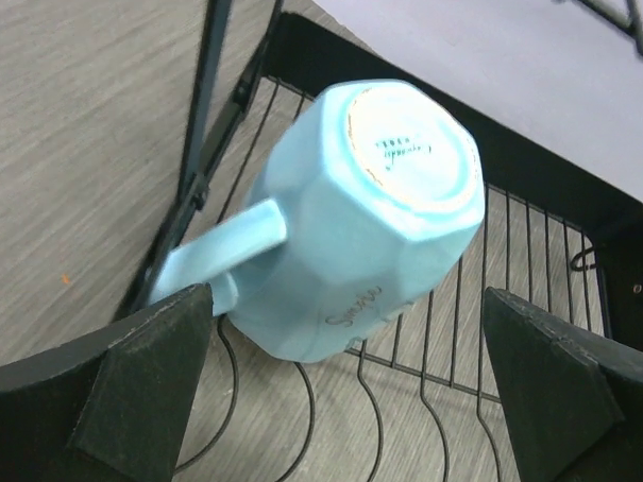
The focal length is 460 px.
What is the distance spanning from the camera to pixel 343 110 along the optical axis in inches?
5.39

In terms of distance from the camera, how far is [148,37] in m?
0.295

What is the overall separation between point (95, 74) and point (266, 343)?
0.188 metres

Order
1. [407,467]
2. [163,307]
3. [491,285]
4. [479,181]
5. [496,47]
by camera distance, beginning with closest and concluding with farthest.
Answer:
[163,307]
[479,181]
[407,467]
[491,285]
[496,47]

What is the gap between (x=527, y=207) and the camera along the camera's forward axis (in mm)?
340

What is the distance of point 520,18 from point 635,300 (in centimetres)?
22.2

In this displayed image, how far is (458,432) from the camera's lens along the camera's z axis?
250 mm

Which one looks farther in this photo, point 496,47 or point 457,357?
point 496,47

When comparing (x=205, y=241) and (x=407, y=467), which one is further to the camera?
(x=407, y=467)

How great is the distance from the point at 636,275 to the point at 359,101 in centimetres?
25.7

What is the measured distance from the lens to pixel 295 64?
0.978 ft

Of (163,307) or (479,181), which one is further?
(479,181)

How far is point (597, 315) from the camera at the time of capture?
0.311 meters

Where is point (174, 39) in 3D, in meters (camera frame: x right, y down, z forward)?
(-0.094, -0.130, 0.302)

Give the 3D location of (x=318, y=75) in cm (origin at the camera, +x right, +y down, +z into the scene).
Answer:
(-0.1, -10.8, 30.2)

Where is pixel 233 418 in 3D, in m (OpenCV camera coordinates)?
(-0.040, 0.082, 0.213)

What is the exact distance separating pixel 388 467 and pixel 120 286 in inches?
6.24

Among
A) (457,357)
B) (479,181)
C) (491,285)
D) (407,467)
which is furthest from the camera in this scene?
(491,285)

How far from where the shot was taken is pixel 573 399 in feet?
0.281

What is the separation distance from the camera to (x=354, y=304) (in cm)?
15.3

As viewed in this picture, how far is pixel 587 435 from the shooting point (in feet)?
0.263

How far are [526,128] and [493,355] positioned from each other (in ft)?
1.037

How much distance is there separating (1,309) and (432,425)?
0.213 m
